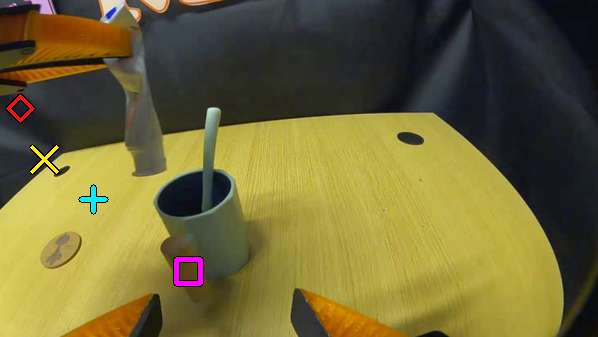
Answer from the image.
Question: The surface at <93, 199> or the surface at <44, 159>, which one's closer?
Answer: The surface at <93, 199>.

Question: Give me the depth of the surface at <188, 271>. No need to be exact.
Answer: ~0.17 metres.

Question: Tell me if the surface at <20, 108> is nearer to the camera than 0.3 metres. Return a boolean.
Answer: False

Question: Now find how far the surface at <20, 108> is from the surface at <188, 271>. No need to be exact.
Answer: ~0.73 metres.

